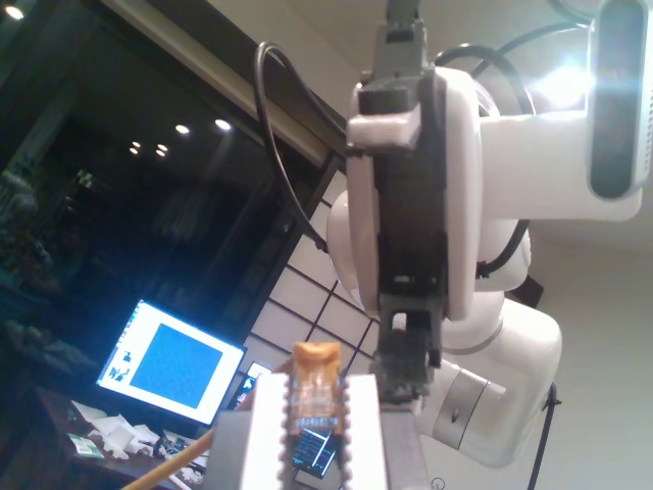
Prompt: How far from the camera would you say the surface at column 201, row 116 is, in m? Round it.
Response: 3.0

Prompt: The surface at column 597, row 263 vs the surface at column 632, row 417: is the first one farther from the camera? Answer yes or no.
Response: yes

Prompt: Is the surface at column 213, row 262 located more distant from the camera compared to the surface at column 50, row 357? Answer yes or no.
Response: yes

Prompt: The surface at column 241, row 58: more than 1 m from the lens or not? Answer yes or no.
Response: yes

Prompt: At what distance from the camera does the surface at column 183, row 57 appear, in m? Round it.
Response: 2.8

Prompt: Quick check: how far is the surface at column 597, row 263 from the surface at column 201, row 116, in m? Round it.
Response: 2.3

